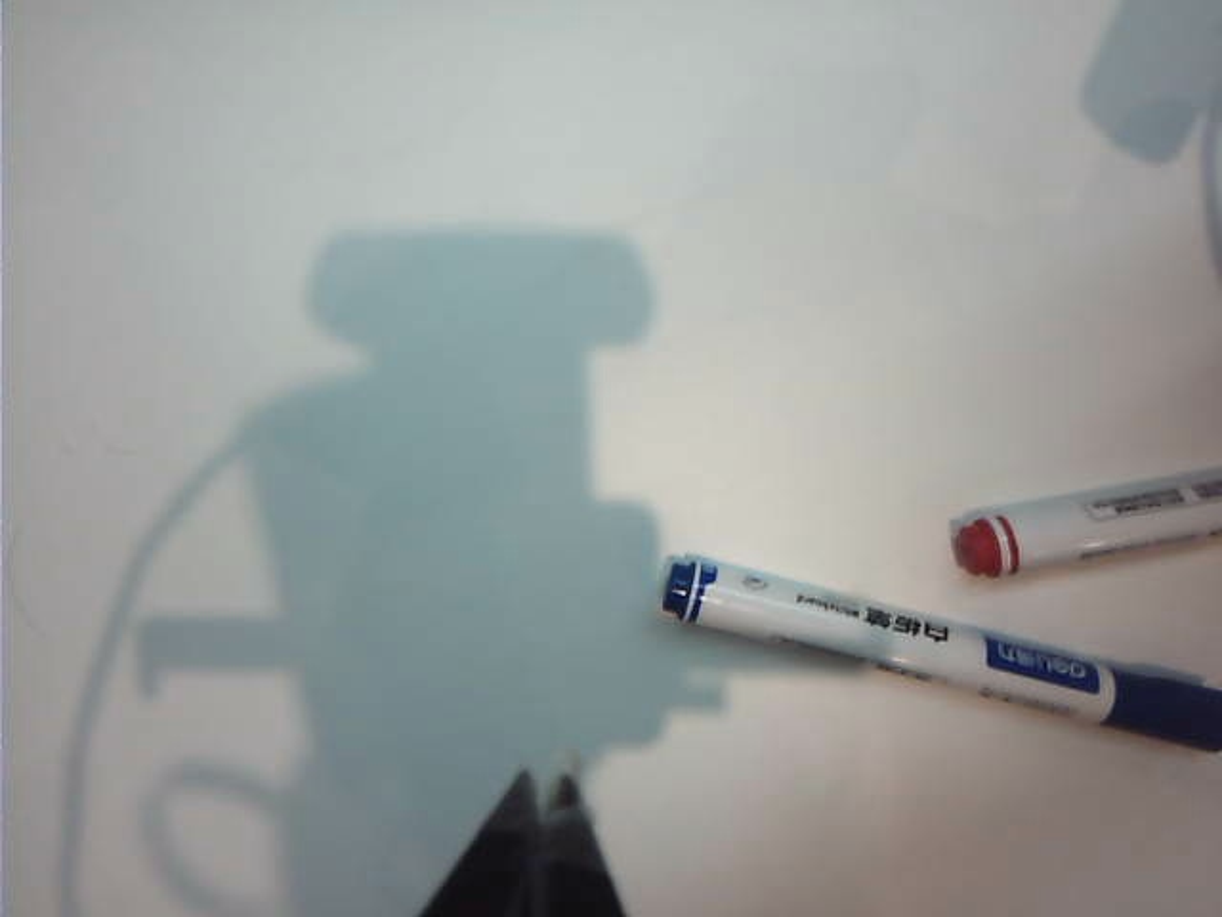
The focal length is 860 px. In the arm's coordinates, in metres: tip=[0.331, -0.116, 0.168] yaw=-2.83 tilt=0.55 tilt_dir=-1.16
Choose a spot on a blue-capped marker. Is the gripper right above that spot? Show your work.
Blue-capped marker: pixel (711, 593)
Where the gripper would land: (621, 623)
Gap right in the image ~ 0.023 m
Gap up in the image ~ 0.010 m
Image right, in the arm's axes = (cos(yaw), sin(yaw)) = (cos(-2.83), sin(-2.83)) = (-0.952, -0.307)
Image up, in the arm's axes = (-sin(yaw), cos(yaw)) = (0.307, -0.952)
Move = gap right * image right + gap up * image up = 0.023 * (-0.952, -0.307) + 0.010 * (0.307, -0.952) = (-0.019, -0.017) m
New position = tip + move = (0.331, -0.116) + (-0.019, -0.017) = (0.312, -0.133) m
Length of the move = sqrt((-0.019)**2 + (-0.017)**2) = 0.025 m
Lined up (within 0.02 m)? 0.025 >= 0.02, so no
